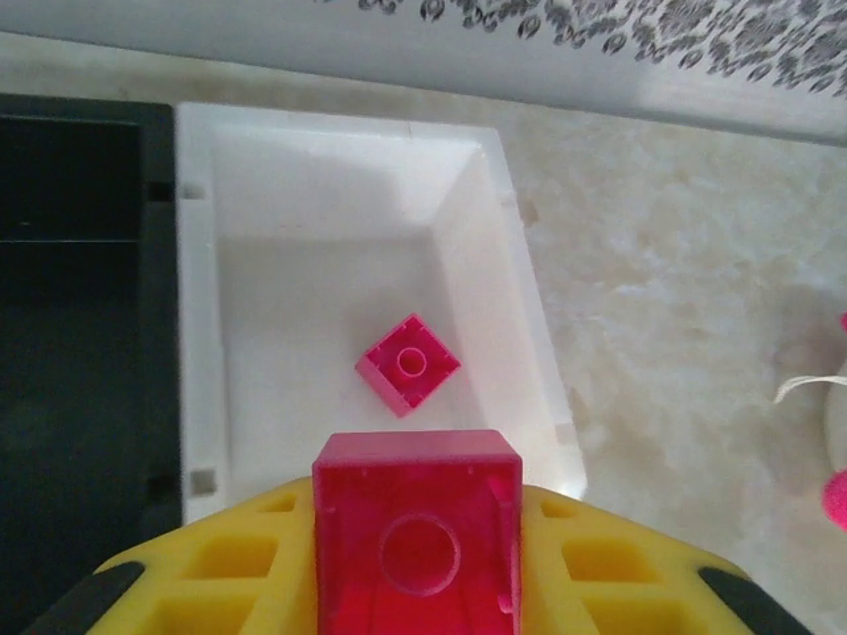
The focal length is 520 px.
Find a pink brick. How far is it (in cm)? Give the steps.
Location: (414, 523)
Edge pixels: (315, 532), (519, 532)
Size in pixels = 519 - 315 = 204 px
True size ~ 2.9 cm
Depth = focal length * true size / size in pixels = 520 * 2.9 / 204 = 7.4 cm
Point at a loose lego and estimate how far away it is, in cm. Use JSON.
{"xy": [409, 364], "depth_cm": 22.5}
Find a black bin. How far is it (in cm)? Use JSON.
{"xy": [81, 330], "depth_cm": 21.1}
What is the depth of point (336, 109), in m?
0.290
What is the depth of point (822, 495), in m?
0.294
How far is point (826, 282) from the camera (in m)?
0.360
